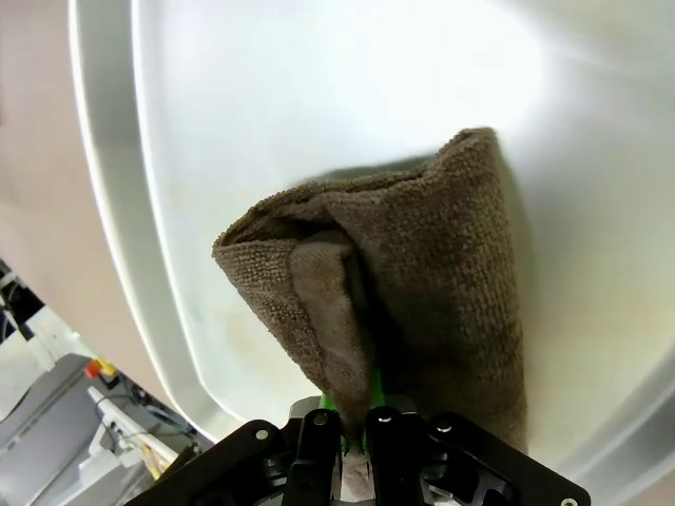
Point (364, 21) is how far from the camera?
9.9 cm

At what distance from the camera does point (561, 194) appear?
10.0 cm

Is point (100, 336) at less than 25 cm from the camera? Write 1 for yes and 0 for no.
0

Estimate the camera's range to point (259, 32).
11.4 cm

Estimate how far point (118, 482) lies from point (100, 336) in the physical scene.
83.9 cm

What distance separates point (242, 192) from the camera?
15.8 cm

